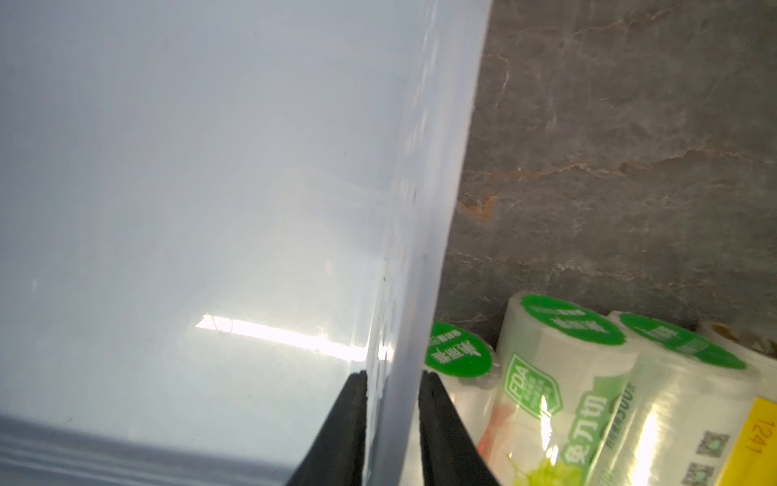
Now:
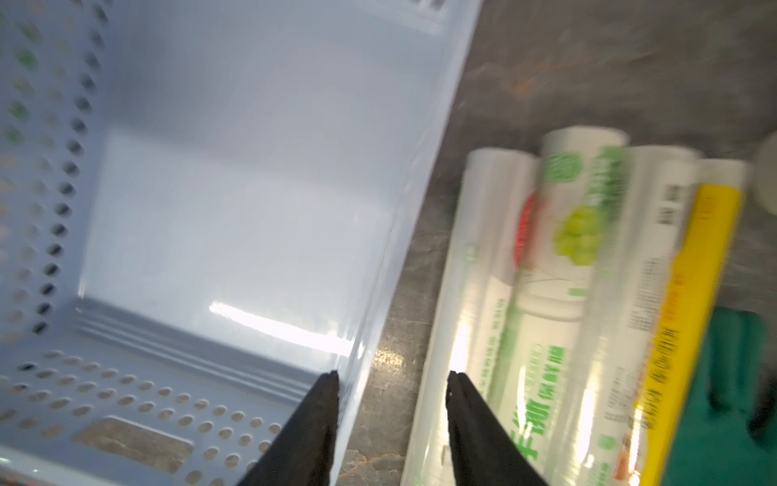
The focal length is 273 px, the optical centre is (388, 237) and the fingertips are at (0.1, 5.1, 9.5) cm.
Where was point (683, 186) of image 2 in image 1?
[728, 434]
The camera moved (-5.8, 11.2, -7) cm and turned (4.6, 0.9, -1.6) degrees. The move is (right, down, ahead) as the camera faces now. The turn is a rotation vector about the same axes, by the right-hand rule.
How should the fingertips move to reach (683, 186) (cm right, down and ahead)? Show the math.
Same point in image 1: (728, 434)
Lens distortion: small
Corrected for the turn = (728, 434) rotated by (-4.6, -0.9, 1.6) degrees = (733, 475)
Shift in y = 475 − 186 = 289 px
Pixels from centre = 475 − 237 = 238 px
Depth = (focal length × move down − pixels from centre × move ahead) / shift = (273 × 11.2 − 238 × (-7)) / 289 = (3057.6 − (-1666)) / 289 = 4723.6 / 289 = 16.3 cm
Right of the camera ≈ 17.7 cm
Down from the camera ≈ -2.9 cm
Offset = (right, down, depth) − fingertips = (17.7, -2.9, 16.3) − (0.1, 5.1, 9.5) = (17.6, -8.0, 6.8) cm
Is that point where the fingertips would close? no
